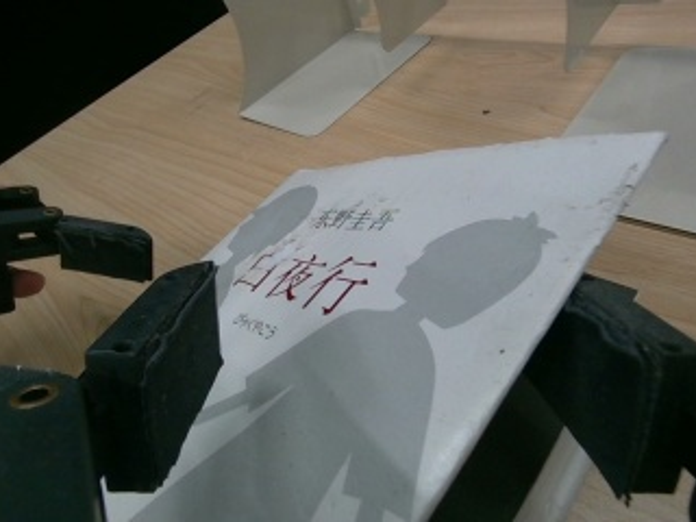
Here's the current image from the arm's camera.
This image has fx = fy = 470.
Along the camera's viewing axis, the point at 272,394 is 98 mm out.
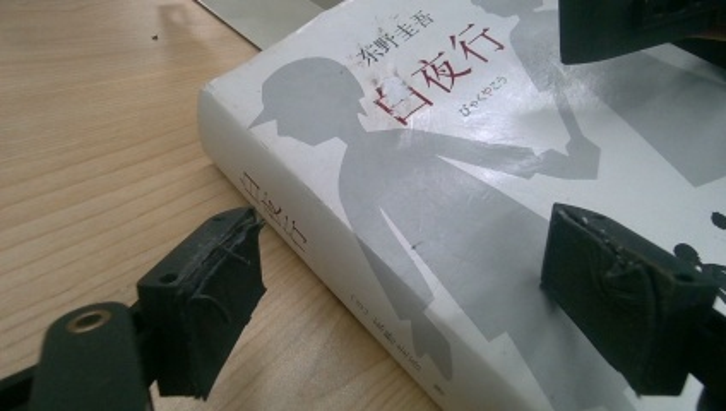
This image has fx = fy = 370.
Along the camera's viewing axis, the point at 423,175 is 127 mm out.
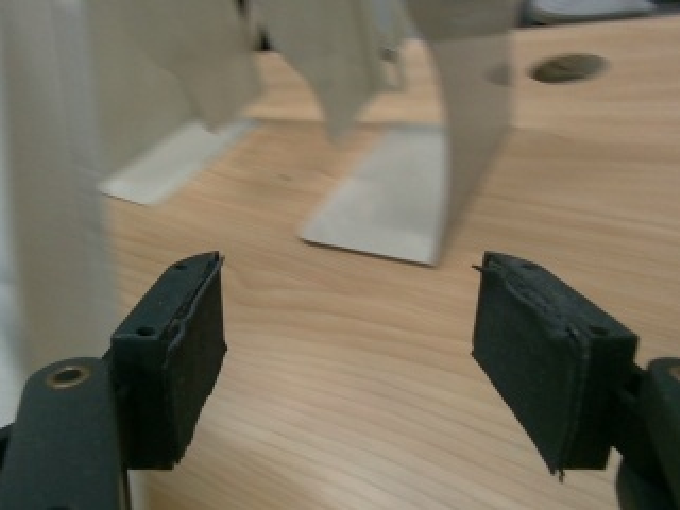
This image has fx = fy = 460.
Along the camera's viewing axis, the point at 377,247 is 240 mm out.
